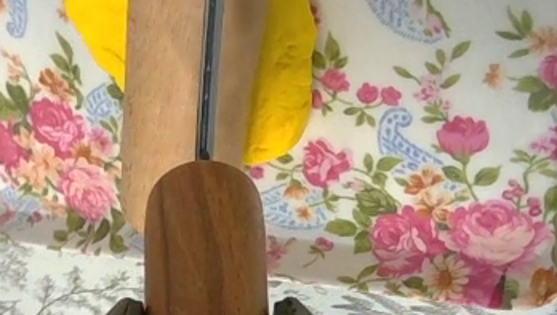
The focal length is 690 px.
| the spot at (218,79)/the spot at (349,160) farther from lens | spot at (349,160) |
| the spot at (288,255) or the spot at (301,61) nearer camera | spot at (301,61) |
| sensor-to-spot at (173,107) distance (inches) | 7.8 |
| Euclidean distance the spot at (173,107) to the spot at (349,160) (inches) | 3.0 |
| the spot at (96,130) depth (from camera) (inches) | 11.5 |
